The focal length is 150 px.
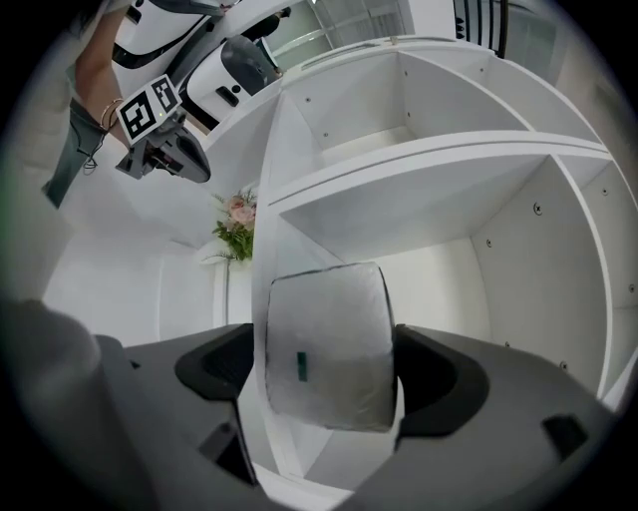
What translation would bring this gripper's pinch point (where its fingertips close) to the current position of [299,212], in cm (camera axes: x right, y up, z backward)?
(-1.4, 9.2, -3.0)

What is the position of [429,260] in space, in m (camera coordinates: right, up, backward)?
(0.221, -0.015, -0.273)

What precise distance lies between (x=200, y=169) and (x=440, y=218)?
381 millimetres

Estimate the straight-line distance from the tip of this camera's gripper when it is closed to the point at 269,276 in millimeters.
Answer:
50

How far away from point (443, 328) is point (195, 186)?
0.94 meters

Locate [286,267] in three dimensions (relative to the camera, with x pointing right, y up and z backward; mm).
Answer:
(-33, -13, -138)

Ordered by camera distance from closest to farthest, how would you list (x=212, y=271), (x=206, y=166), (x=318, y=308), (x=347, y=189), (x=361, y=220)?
1. (x=318, y=308)
2. (x=347, y=189)
3. (x=361, y=220)
4. (x=206, y=166)
5. (x=212, y=271)

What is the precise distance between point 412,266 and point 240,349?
1.047 ft

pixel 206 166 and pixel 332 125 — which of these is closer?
pixel 206 166

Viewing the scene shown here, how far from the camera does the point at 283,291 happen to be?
0.297 feet

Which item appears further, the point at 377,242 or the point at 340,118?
the point at 340,118

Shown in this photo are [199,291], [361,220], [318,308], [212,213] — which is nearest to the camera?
[318,308]

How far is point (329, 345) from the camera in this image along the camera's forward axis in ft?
0.22

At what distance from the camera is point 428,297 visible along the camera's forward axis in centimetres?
25.7

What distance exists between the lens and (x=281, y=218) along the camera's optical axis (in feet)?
0.46

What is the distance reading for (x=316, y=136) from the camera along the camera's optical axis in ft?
1.37

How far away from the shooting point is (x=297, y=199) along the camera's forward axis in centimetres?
12.9

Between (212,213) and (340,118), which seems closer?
(340,118)

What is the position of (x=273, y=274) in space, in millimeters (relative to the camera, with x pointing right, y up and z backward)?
(-40, -17, -119)

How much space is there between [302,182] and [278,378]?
0.15 m

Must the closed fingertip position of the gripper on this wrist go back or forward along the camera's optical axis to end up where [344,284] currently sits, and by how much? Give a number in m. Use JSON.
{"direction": "back", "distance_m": 0.030}

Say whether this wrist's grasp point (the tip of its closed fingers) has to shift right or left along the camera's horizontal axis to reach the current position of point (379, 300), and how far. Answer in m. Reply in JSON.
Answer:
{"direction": "right", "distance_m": 0.034}

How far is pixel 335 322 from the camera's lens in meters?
0.07

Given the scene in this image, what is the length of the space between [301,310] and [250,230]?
0.28 m

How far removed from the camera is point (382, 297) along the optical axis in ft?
0.22

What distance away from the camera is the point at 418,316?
0.840 feet

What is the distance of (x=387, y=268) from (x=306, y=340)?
27.5 cm
